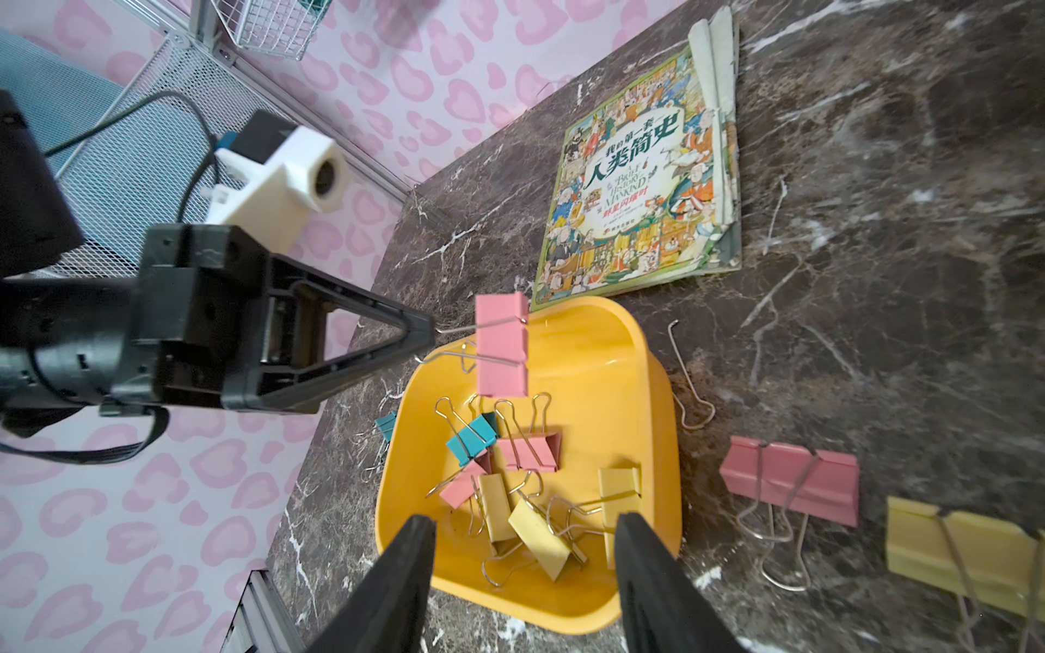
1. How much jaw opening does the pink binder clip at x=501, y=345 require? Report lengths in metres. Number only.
0.028
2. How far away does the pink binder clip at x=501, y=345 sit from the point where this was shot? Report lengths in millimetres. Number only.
196
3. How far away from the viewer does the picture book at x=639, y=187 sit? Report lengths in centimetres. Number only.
31.9
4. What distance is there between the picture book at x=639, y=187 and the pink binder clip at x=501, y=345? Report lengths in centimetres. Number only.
20.8
